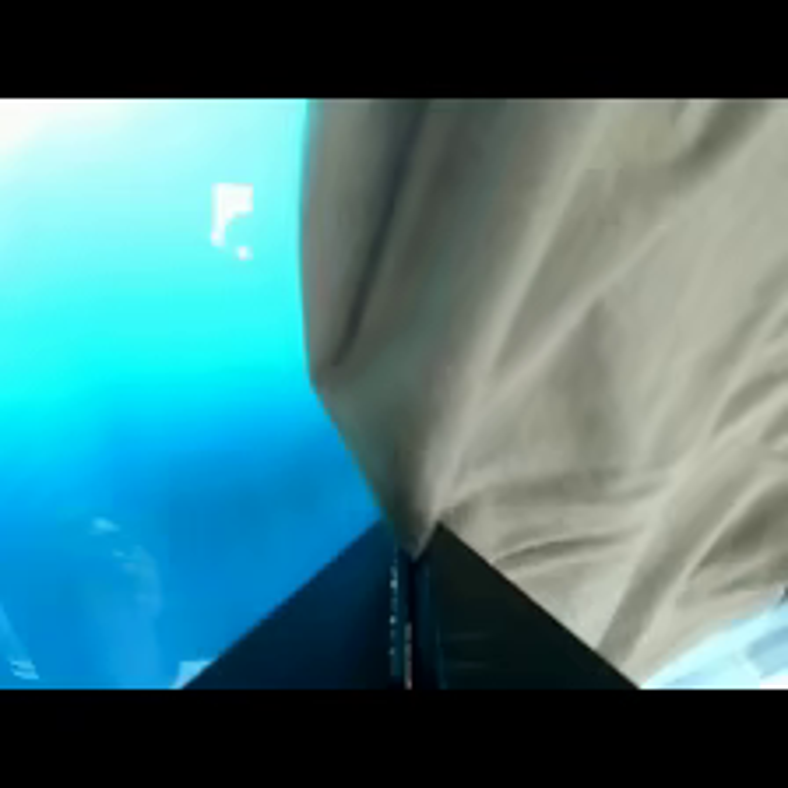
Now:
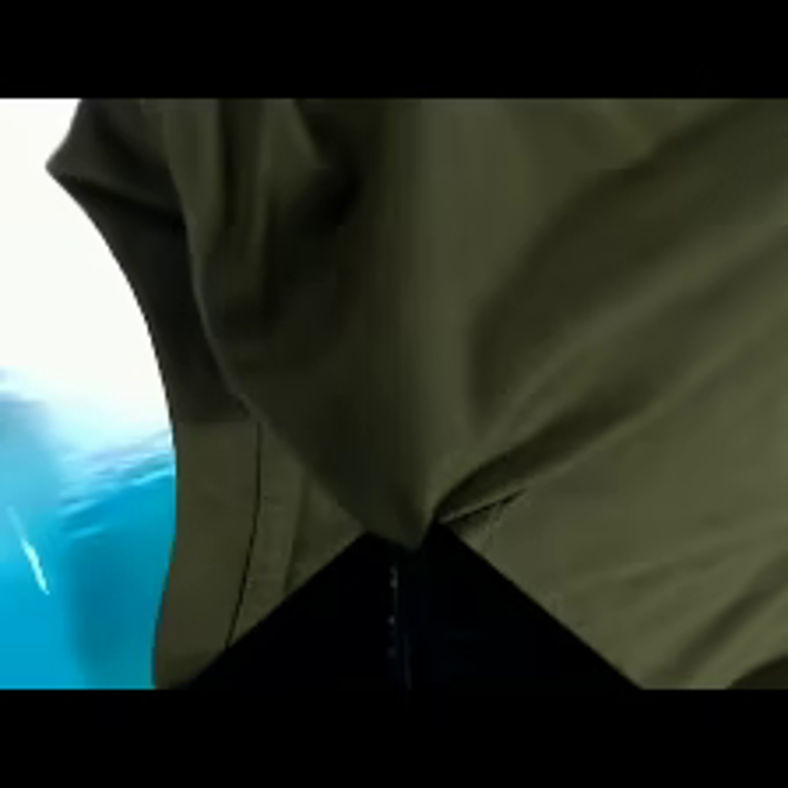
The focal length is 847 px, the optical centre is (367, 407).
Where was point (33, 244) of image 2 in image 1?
out of view
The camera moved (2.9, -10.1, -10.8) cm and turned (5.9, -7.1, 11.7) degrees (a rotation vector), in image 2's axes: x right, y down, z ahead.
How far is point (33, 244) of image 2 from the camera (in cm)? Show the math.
Match in image 1: out of view, so can't triangulate
Estimated depth ≈ 18.6 cm
